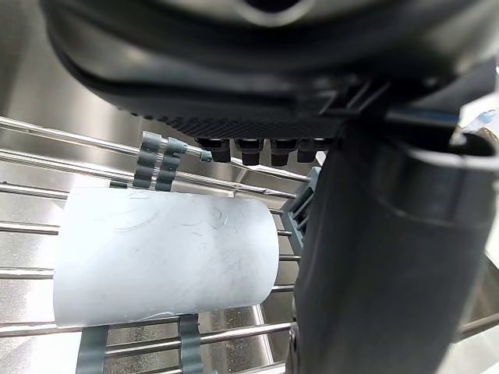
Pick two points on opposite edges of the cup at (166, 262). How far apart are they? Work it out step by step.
Real span ≈ 6.4 cm
Endpoints: (166, 192), (166, 316)
Apparent span = 316 − 192 = 124 px
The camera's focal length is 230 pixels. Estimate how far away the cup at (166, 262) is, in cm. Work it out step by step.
Depth = focal length × real span / apparent span = 230 × 6.4 / 124 = 11.9 cm
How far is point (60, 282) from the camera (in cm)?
9.4
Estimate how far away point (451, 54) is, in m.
0.04
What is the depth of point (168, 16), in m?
0.04
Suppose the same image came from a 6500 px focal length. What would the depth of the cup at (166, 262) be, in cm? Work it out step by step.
Depth = focal length × real span / apparent span = 6500 × 6.4 / 124 = 335.5 cm
